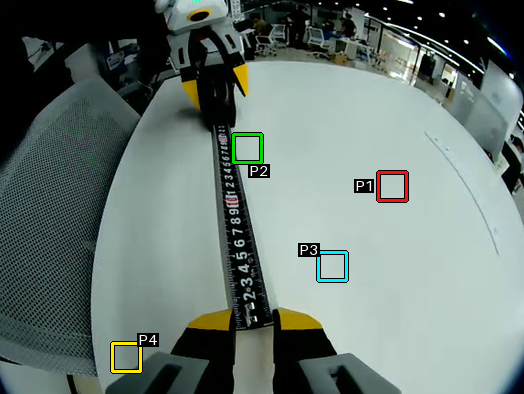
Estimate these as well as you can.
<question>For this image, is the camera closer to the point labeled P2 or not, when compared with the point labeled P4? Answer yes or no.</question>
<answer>No.</answer>
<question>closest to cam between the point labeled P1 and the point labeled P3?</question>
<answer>point labeled P3</answer>
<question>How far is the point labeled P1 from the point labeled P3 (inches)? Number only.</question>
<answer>5.2</answer>
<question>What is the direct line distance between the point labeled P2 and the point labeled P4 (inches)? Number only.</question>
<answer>9.8</answer>
